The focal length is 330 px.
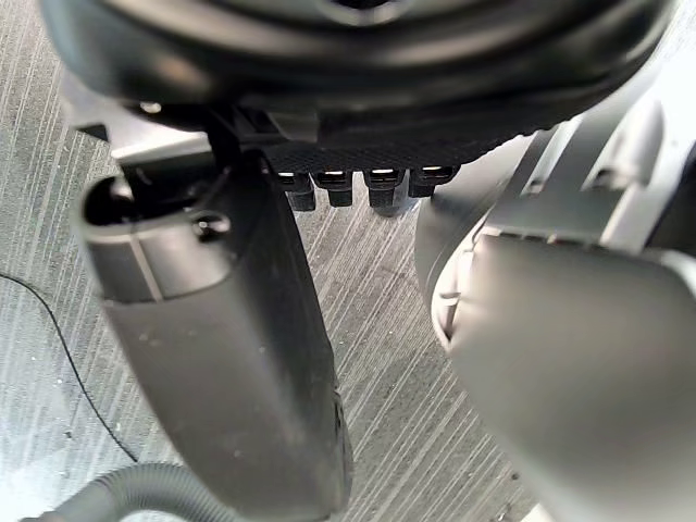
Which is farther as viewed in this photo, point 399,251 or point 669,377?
point 399,251

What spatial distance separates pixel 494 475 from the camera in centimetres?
64.6

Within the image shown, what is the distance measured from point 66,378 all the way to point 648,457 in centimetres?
97.9

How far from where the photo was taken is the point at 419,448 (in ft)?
2.156

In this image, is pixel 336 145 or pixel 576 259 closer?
pixel 336 145

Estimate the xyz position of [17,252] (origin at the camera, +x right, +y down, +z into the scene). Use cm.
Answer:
(-70.5, -2.4, 68.2)

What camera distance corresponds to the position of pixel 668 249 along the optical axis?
72mm

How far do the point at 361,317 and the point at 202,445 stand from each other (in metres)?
0.580

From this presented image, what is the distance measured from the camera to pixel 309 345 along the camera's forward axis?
61 millimetres

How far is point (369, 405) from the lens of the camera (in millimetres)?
655

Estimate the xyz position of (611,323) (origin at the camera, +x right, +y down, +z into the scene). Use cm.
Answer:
(6.0, 1.4, 7.7)

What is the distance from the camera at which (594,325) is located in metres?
0.080

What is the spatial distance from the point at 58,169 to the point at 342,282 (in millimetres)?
597

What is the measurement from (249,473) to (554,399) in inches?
3.09

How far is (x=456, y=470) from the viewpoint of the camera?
0.655 meters

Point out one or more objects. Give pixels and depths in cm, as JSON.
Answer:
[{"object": "floor", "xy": [381, 358], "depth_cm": 63.5}]

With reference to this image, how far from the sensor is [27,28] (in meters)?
0.597

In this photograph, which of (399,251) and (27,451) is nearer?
(399,251)
